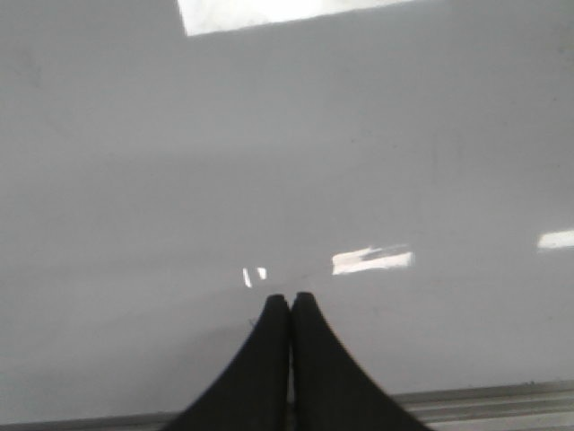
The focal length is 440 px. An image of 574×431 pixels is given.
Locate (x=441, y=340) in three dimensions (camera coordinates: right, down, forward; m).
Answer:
(0.051, 0.045, 0.148)

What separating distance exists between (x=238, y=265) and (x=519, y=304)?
0.096m

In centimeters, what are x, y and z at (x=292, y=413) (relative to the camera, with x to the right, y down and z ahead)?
(0.0, 4.3, 9.2)

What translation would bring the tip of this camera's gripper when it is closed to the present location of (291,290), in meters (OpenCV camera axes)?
(0.000, -0.003, 0.032)

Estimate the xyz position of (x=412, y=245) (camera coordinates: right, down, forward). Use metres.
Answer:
(0.041, 0.013, 0.149)

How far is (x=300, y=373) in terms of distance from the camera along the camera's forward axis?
0.255 feet

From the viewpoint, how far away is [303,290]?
0.149 m

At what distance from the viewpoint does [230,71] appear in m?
0.152

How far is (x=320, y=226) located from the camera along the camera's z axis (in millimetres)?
150

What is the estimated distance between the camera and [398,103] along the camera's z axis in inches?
5.92

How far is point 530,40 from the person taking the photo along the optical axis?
5.93 inches

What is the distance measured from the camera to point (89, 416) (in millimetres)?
146

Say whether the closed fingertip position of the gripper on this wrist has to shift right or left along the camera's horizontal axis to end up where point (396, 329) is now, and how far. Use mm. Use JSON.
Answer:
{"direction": "right", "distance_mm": 35}

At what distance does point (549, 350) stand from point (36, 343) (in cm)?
17.1

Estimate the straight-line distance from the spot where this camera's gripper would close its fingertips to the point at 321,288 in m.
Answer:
0.034

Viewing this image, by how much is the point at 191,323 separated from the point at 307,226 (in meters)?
0.051

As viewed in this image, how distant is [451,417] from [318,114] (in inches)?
4.20

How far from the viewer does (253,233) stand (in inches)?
5.91

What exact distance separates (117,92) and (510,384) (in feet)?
0.532

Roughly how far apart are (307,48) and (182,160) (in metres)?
0.058

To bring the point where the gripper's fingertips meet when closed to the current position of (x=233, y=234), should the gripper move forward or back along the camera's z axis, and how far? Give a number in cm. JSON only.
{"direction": "forward", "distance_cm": 3.3}

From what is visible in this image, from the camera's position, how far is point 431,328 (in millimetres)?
148
